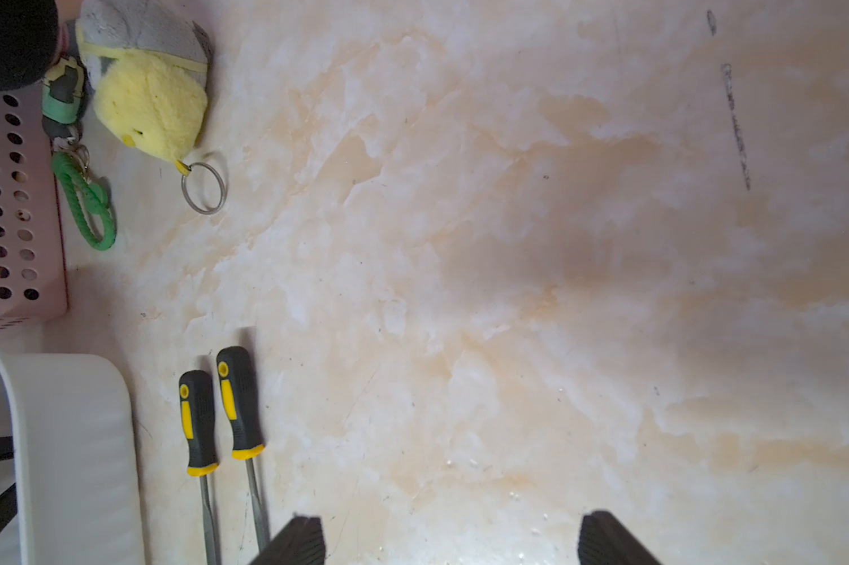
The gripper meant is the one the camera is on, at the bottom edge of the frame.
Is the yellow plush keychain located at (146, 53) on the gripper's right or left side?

Going by the photo, left.

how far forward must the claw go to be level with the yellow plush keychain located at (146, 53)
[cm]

Estimated 18.0 cm.

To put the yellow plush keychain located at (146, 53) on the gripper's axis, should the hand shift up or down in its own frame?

You'd move up.

